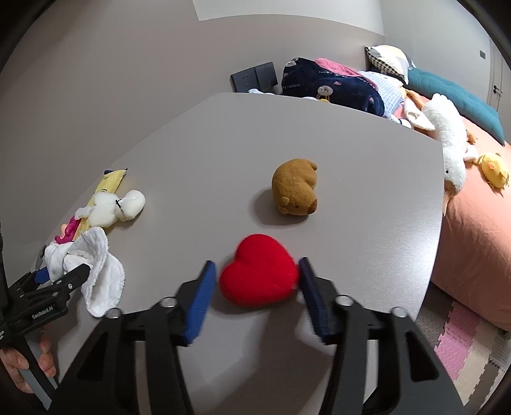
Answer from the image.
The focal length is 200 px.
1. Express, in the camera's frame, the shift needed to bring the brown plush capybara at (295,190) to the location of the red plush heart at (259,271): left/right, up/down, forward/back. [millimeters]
27 mm to the left, then 50 mm down, then 31 mm back
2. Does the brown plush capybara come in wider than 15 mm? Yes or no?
Yes
